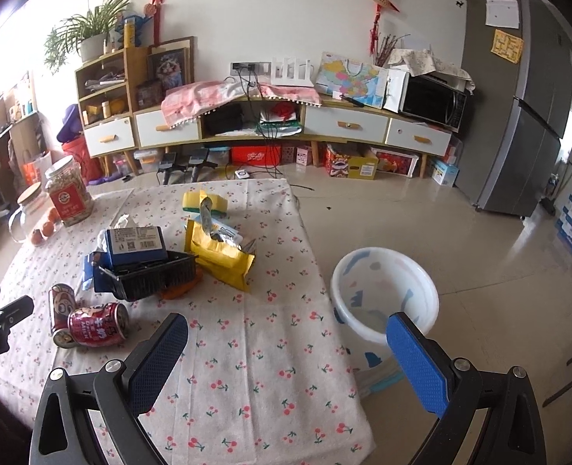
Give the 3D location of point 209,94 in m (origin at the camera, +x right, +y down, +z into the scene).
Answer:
(-0.390, -0.710, 1.033)

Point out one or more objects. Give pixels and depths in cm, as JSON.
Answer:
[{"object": "white bin", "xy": [383, 292], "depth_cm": 45.3}]

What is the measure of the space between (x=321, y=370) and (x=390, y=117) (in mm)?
1308

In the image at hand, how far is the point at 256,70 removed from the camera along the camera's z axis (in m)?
1.120

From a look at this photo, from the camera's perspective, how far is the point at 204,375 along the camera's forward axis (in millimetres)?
222

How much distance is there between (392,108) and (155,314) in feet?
4.621

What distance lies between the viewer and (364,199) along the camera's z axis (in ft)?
3.696

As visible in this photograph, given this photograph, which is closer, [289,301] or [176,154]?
[289,301]

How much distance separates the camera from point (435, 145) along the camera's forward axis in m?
1.218

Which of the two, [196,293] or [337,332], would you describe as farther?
[196,293]

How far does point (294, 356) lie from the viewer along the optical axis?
25.3 centimetres

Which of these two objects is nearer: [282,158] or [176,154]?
[176,154]

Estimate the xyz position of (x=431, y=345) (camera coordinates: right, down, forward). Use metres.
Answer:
(0.057, 0.043, 0.073)

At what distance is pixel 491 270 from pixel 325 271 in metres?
0.832

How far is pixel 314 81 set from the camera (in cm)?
119.6

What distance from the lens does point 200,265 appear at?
333mm

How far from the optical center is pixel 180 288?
11.74 inches

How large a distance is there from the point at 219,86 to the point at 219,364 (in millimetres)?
1274
